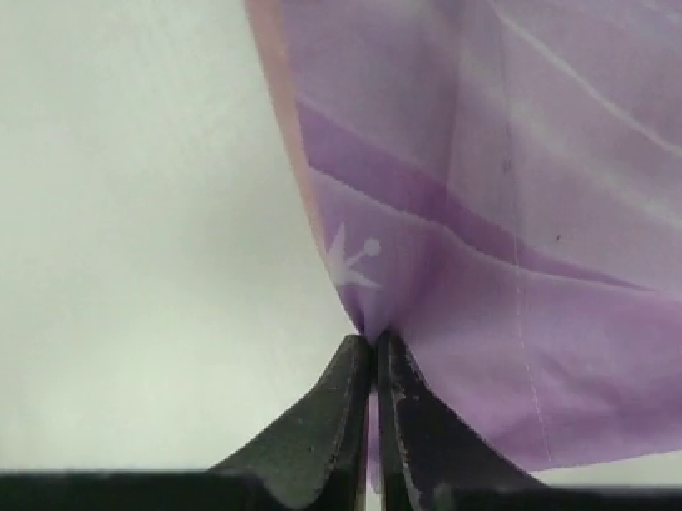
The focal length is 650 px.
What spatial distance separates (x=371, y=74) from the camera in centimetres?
15.9

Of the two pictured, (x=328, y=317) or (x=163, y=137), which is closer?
(x=163, y=137)

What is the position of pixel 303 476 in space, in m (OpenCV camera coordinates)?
(-0.004, 0.024, 0.072)

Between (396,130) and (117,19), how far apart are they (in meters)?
0.08

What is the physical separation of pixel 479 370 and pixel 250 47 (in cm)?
11.7

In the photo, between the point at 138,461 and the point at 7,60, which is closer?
the point at 7,60

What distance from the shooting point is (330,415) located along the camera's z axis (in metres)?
0.10

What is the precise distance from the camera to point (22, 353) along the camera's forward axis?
289 mm

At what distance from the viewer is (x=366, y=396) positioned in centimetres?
10.3

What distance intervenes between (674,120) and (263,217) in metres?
0.12

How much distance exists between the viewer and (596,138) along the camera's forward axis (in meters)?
0.16

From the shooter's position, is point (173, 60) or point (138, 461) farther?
point (138, 461)

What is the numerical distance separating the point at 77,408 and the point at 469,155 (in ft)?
0.74

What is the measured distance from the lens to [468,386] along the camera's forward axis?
20.6 centimetres

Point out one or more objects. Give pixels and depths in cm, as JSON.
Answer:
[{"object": "placemat", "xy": [641, 148], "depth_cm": 15.7}]

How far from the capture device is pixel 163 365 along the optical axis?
270 mm

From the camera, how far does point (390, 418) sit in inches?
3.76

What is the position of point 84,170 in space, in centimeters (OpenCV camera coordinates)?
(-8.2, -2.7, 21.4)
